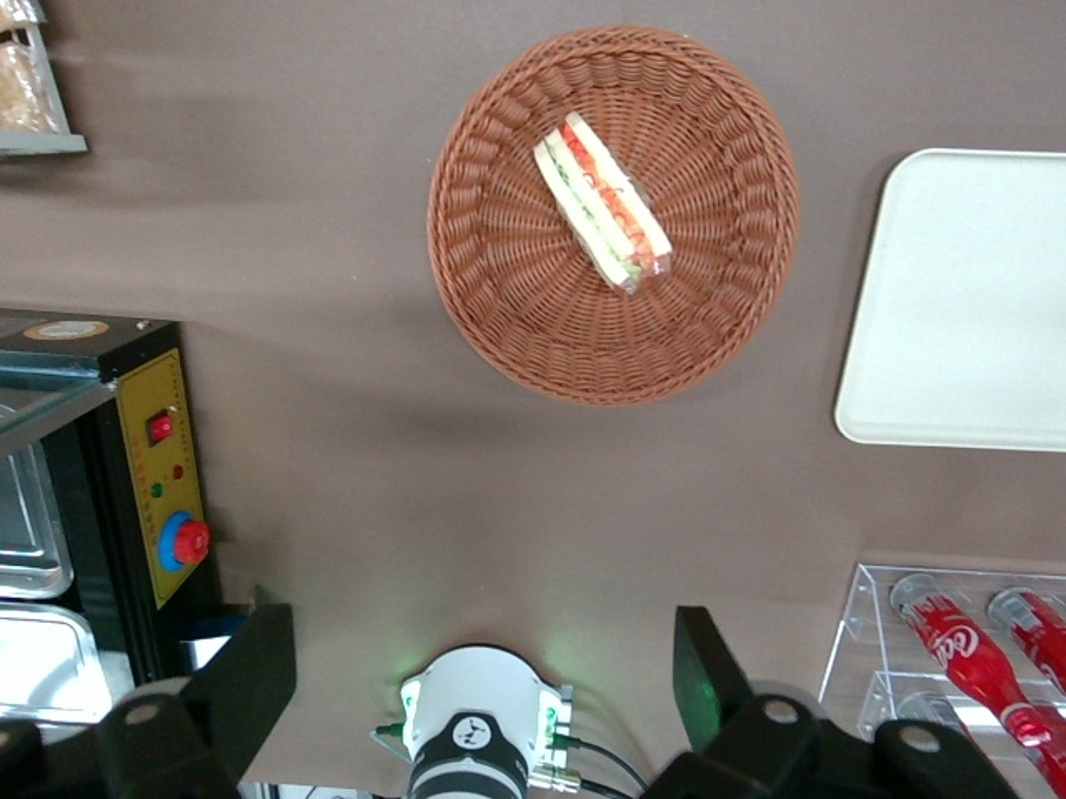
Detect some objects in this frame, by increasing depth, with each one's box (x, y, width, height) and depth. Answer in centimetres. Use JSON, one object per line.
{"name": "wrapped sandwich", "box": [533, 113, 138, 182], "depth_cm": 46.7}
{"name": "brown wicker basket", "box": [428, 27, 370, 377], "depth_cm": 52.7}
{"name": "black yellow oven", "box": [0, 310, 220, 421], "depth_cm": 55.7}
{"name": "red soda bottle", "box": [889, 574, 162, 173], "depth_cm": 57.7}
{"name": "white rectangular tray", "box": [836, 150, 230, 301], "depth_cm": 58.9}
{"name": "metal tray", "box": [0, 444, 73, 155], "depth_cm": 59.2}
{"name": "metal tray", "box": [0, 603, 113, 121], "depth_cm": 62.1}
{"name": "clear plastic bin", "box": [819, 564, 247, 235], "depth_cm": 73.0}

